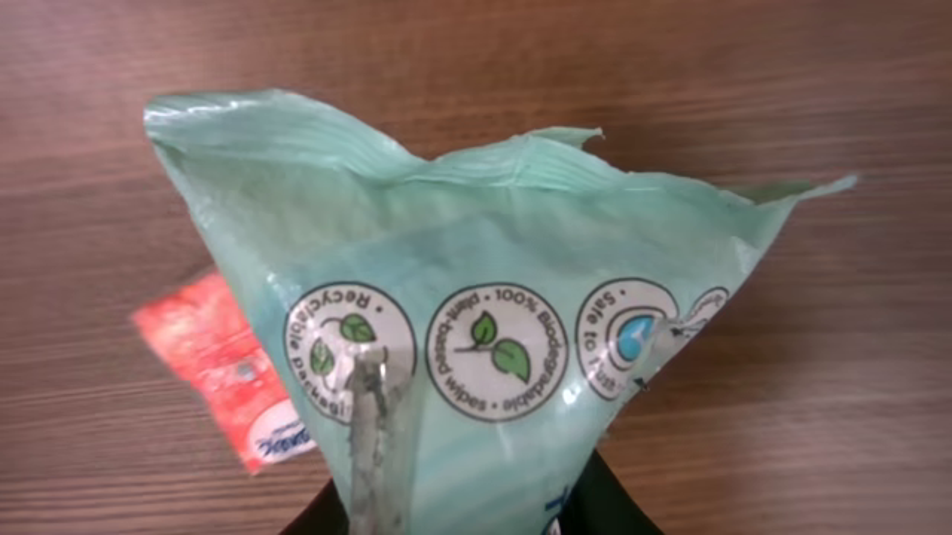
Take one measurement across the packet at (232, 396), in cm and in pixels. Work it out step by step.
Real size: about 6.7 cm
Endpoints: (174, 294), (271, 463)
Apparent size = sqrt((271 - 174)^2 + (463 - 294)^2) = 195 px
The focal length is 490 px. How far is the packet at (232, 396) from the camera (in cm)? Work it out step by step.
Distance from the camera = focal length * real size / apparent size = 490 * 6.7 / 195 = 16.8 cm
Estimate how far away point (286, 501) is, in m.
0.21
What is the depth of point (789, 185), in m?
0.17
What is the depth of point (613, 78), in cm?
15.9
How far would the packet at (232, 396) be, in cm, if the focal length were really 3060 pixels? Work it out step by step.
Distance from the camera = focal length * real size / apparent size = 3060 * 6.7 / 195 = 105.1 cm
